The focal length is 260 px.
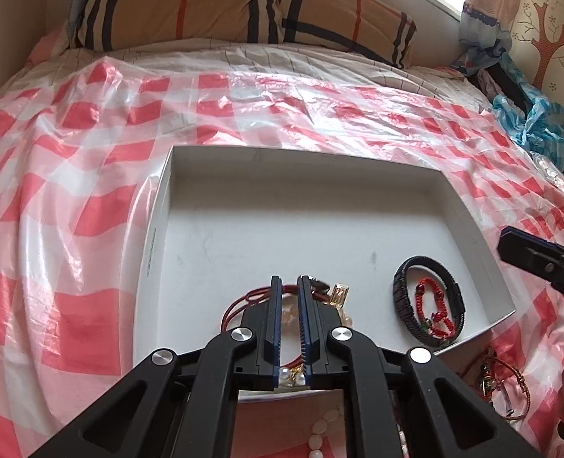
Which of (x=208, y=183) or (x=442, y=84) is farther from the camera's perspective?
(x=442, y=84)

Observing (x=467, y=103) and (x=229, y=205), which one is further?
(x=467, y=103)

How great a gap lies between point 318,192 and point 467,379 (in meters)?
0.22

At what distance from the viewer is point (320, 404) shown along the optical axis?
12.4cm

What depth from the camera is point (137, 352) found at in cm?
10.1

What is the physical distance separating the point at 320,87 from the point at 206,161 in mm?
379

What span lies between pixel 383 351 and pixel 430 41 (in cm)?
133.9

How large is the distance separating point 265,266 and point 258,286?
0.02 meters

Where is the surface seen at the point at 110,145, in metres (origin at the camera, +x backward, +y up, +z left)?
(-0.267, 0.106, 0.224)

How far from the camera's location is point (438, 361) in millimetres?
61

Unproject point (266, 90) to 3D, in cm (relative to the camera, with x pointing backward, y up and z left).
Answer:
(-41.0, 24.6, 2.8)

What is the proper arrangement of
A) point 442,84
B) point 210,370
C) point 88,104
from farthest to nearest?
point 442,84 → point 88,104 → point 210,370

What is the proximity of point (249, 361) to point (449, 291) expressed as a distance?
0.644ft

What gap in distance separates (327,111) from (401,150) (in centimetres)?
14.5

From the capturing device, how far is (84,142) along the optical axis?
25.9 cm

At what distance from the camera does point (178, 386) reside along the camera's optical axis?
6.3 centimetres

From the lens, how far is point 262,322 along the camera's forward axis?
0.09m

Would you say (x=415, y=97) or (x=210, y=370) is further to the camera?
(x=415, y=97)

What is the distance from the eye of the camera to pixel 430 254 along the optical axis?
0.722 feet

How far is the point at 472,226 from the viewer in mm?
212

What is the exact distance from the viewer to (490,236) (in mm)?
226

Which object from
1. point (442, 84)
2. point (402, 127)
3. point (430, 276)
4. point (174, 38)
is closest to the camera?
point (430, 276)

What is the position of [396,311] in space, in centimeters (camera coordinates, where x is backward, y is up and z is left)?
(-17.5, -6.4, -8.7)
